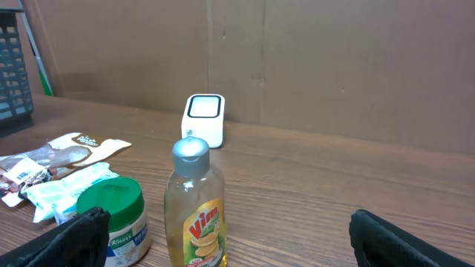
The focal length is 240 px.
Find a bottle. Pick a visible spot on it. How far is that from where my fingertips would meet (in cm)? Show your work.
Where the fingertips would meet: pixel (234, 220), depth ≈ 9.5 cm
Bottle: pixel (195, 226), depth ≈ 21.3 cm
Ahead = object depth − fingertip depth = 21.3 − 9.5 = 11.8 cm
Right of the fingertips ≈ -3.5 cm
Down from the fingertips ≈ 4.9 cm
Distance = √(ahead² + right² + down²) = √(11.8² + (-3.5)² + 4.9²) = 13.2 cm
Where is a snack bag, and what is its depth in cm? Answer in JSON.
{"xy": [35, 167], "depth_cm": 39.2}
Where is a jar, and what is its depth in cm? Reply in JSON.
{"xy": [114, 195], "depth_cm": 26.2}
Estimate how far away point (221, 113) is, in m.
0.54
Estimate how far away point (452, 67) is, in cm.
46.6
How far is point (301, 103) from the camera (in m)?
0.60
